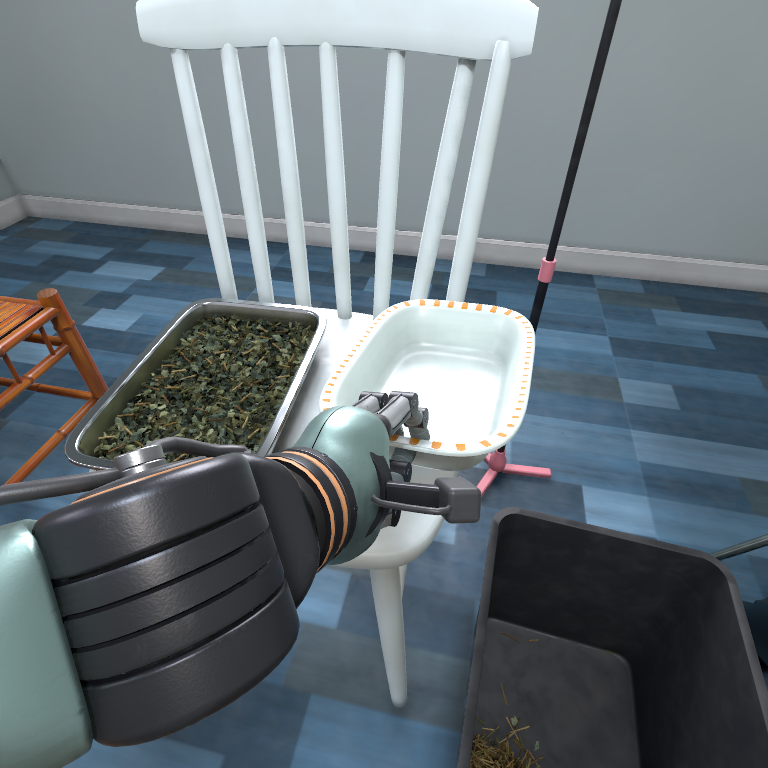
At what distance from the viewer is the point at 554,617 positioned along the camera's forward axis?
0.798m

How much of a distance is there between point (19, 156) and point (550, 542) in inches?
101.57

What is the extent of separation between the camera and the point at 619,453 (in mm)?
1151

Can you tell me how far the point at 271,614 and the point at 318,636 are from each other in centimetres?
78.1

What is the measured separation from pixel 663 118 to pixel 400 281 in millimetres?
975

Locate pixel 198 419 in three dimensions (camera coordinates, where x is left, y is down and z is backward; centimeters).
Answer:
(22.1, 4.2, -56.2)

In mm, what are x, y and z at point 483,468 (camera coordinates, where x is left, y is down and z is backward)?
(-235, 200, -1114)

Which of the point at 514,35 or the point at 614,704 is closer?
the point at 514,35

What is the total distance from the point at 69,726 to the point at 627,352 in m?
1.584

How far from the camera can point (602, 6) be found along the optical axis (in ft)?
4.389

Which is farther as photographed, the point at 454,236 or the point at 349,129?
the point at 454,236

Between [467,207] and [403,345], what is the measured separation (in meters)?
0.198

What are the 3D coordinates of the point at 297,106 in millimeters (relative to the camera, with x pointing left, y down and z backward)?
(308, -988, -1678)

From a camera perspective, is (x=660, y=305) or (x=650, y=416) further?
(x=660, y=305)

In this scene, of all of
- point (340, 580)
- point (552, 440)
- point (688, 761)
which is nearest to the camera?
point (688, 761)

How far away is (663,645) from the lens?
0.709 meters

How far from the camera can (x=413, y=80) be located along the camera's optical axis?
1.552 m

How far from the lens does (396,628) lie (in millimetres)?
614

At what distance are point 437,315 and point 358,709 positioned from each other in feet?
2.080

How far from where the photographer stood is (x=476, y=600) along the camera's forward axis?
34.66 inches

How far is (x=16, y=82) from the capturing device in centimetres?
183.7

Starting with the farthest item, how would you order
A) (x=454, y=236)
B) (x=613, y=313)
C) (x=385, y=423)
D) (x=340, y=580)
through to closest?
(x=454, y=236) → (x=613, y=313) → (x=340, y=580) → (x=385, y=423)

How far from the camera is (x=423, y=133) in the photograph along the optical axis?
1648mm
